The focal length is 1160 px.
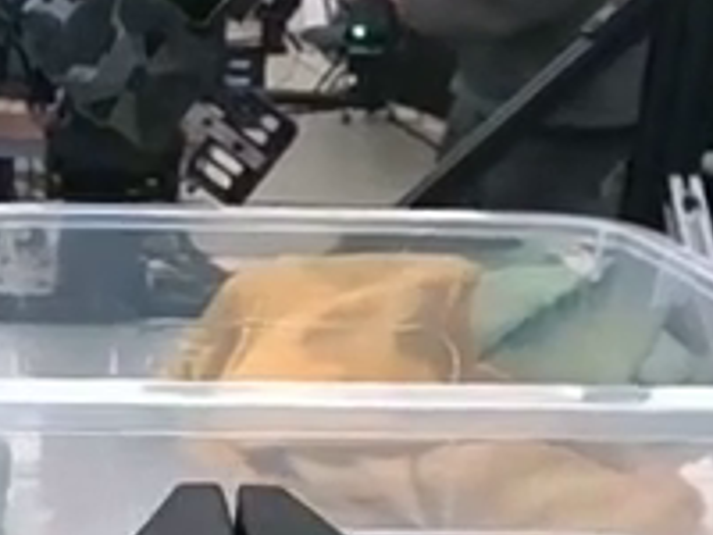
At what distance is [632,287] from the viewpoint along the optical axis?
0.44 m

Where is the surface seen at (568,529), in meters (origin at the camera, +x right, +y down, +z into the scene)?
(0.051, 0.066, 0.298)

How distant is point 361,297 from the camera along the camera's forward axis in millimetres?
423

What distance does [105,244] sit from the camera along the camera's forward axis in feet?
1.40

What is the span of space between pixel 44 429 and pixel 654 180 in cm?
64.1

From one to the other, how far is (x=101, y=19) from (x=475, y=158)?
0.33 meters

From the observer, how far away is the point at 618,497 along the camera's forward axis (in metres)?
0.30

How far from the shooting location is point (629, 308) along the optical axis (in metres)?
0.44

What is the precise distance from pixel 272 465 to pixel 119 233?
176mm

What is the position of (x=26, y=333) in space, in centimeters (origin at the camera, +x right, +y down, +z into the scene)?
(-12.6, 2.5, 42.8)

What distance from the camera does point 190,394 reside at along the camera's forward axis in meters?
0.26

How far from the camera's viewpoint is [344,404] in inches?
10.44

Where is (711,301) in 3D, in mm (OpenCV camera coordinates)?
(112, 12, 402)

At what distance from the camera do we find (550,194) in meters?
0.87

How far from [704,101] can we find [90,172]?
403 mm

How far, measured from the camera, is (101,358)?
0.43 metres
